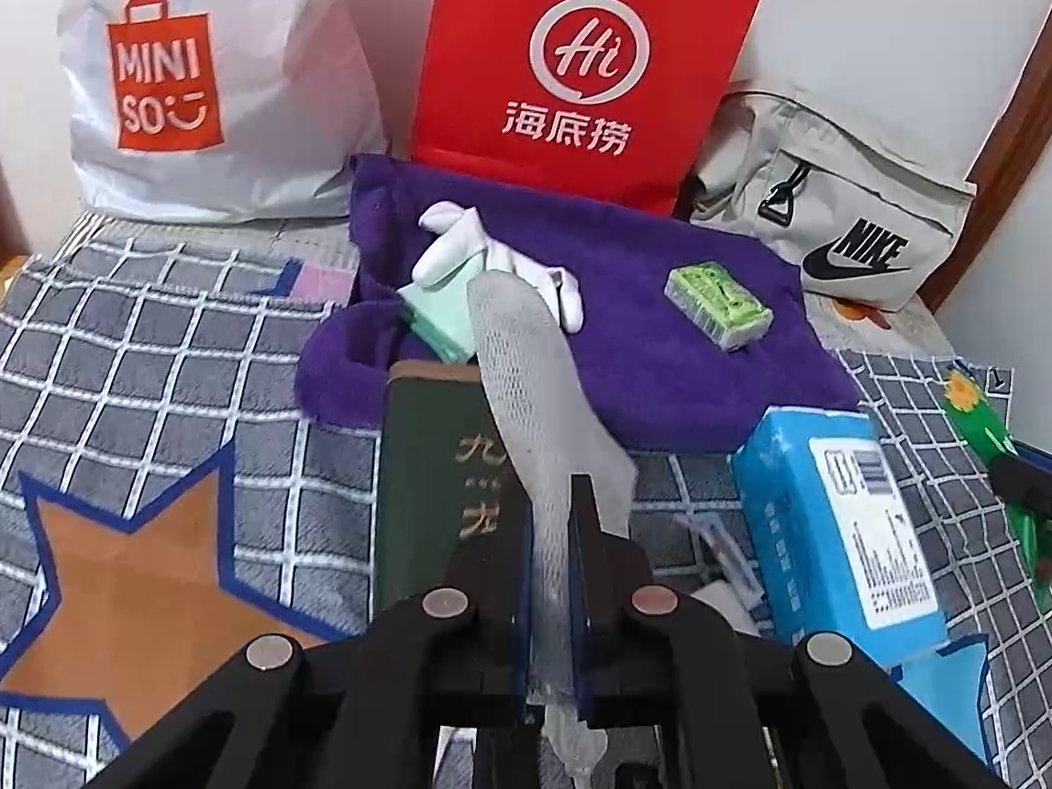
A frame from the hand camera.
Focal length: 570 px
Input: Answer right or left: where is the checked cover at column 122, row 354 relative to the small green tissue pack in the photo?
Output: Left.
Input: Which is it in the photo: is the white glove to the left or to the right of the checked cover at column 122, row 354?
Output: Right.
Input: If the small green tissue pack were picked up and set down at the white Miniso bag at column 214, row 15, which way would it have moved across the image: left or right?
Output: Left.
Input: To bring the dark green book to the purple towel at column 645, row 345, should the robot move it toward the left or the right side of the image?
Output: Right.
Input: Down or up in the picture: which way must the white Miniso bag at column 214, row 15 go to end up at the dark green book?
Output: Down.
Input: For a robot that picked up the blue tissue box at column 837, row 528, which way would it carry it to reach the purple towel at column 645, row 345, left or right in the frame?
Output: Left.
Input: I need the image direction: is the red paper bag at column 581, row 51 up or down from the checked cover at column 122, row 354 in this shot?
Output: Up.
